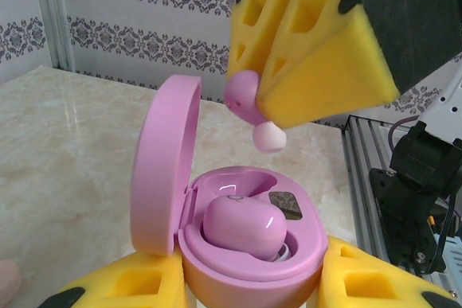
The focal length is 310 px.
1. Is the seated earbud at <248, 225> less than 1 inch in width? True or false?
True
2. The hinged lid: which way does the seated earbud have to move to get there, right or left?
left
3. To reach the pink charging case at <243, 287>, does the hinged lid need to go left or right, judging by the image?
right
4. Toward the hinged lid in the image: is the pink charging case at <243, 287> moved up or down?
up
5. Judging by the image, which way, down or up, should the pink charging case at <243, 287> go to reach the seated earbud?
up
